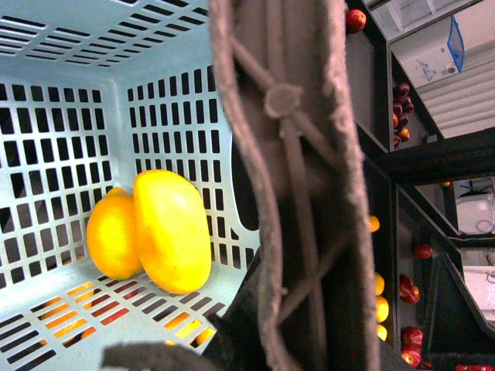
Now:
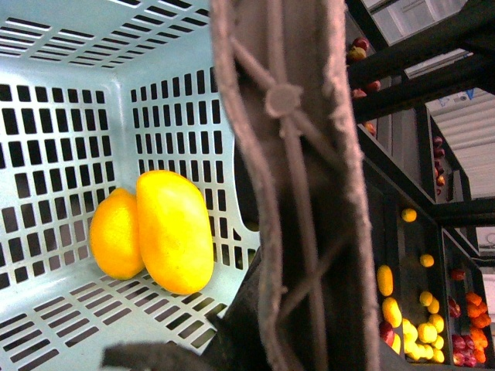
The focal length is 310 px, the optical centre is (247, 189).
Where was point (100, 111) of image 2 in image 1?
[96, 110]
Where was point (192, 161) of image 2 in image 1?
[190, 161]
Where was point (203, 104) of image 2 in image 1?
[200, 103]
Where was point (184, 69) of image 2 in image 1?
[181, 68]
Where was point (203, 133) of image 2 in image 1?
[200, 132]
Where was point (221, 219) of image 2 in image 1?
[219, 218]
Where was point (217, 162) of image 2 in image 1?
[215, 162]
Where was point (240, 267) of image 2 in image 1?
[238, 267]
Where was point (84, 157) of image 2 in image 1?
[81, 156]
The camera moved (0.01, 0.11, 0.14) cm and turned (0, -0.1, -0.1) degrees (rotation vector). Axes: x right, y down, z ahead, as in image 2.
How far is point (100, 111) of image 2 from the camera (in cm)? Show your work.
Same point in image 1: (96, 110)
Lens distortion: small
With the camera's turn undone = (96, 110) rotated by (0, 0.1, 0.1) degrees = (97, 110)
Disparity in x = 97 - 100 = -3 px, too small to triangulate
Depth by eye ~ 30.4 cm
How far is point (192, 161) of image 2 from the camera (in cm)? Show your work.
Same point in image 1: (190, 161)
Lens distortion: small
With the camera's turn undone = (190, 161) rotated by (0, 0.1, 0.1) degrees = (191, 161)
Disparity in x = 191 - 192 = -1 px, too small to triangulate
Depth by eye ~ 28.9 cm
